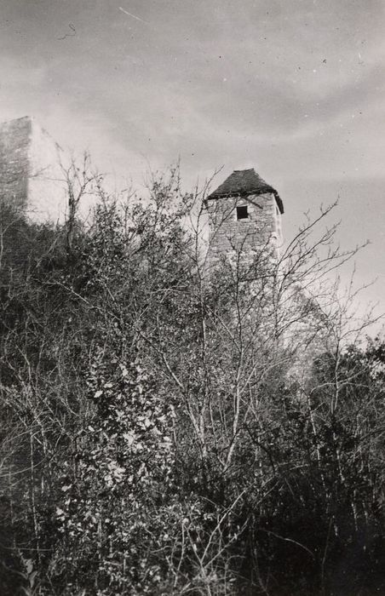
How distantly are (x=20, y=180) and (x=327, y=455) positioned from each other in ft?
41.6

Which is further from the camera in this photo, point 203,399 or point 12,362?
point 12,362

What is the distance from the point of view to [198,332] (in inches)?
279

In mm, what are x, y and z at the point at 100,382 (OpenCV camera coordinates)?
(-1064, 976, 4809)

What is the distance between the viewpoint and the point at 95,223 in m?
11.4

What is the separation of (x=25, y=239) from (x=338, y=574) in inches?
421

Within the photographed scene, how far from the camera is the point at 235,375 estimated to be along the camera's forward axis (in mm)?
5164

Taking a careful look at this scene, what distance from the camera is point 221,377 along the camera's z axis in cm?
653

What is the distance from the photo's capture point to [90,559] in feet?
12.9

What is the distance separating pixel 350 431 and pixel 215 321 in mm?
2399

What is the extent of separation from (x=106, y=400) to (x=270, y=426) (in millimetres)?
1985

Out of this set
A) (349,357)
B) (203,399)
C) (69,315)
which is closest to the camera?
(203,399)

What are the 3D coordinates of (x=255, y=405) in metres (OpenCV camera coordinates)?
(0.85, 1.44, 5.58)

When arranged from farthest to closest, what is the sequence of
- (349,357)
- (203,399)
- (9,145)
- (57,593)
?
(9,145) → (349,357) → (203,399) → (57,593)

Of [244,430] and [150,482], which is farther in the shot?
[244,430]

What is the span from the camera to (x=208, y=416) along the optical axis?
6723 mm

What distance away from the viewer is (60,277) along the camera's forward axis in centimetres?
908

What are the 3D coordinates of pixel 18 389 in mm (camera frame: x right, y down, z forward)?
(-3265, 1717, 7828)

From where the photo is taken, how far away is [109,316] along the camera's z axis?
24.4ft

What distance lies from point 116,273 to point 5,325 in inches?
105

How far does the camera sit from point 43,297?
32.9 feet

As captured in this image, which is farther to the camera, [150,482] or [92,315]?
[92,315]

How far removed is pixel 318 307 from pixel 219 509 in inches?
113
